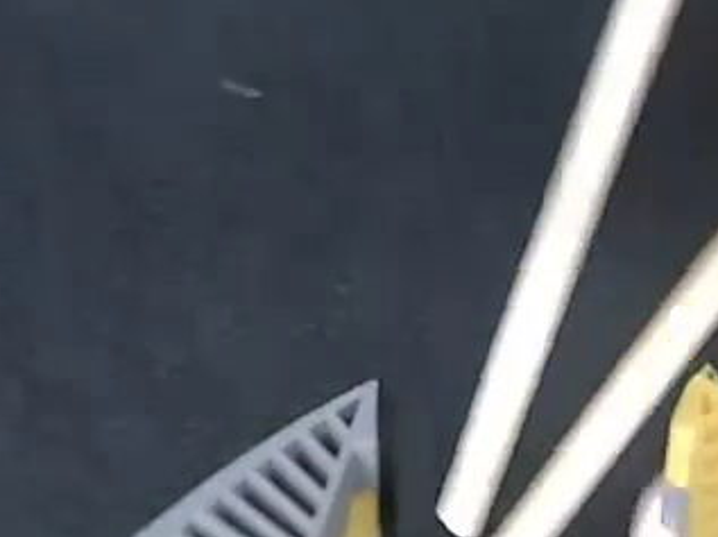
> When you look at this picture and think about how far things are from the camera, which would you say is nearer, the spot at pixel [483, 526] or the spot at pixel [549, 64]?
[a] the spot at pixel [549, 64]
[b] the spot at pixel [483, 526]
a
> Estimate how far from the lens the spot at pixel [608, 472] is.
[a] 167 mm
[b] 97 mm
a
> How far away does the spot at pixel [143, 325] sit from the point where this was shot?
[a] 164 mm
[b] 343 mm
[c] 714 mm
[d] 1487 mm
a
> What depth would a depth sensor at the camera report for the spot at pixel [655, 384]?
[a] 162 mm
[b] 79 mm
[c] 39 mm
a
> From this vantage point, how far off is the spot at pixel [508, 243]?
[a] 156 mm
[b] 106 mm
a
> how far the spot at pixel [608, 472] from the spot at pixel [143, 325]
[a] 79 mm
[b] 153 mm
a
